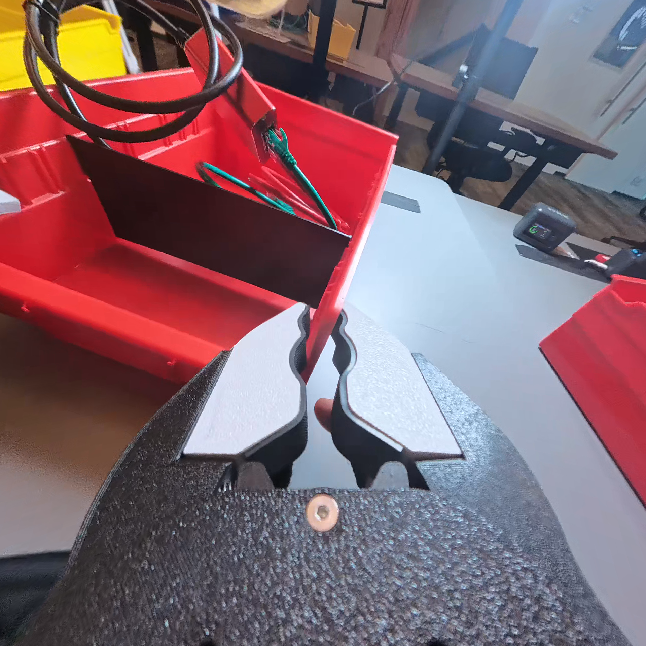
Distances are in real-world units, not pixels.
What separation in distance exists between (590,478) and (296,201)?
1.149 feet

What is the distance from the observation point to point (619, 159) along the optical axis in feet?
12.879

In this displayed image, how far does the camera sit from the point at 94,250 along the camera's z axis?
21.3 centimetres

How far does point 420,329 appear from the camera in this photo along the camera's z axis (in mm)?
269

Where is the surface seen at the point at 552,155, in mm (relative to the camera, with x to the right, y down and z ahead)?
(1250, -913, 1476)

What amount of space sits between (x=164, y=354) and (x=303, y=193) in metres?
0.253

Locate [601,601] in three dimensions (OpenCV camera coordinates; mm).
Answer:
(166, 166, 161)

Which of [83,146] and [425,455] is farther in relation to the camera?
[83,146]

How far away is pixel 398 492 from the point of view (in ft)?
0.172

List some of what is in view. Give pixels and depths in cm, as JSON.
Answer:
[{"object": "grey table", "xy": [454, 279], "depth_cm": 34.1}]

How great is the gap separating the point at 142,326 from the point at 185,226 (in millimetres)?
102

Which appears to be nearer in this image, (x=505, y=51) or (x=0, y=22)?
(x=0, y=22)

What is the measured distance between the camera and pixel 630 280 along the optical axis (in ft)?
0.849

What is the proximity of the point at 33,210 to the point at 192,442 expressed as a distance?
20.4cm

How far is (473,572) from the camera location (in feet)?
0.140

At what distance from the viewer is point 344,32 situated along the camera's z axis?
1268 millimetres

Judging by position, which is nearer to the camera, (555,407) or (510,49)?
(555,407)

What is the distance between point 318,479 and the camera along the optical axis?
0.164 metres
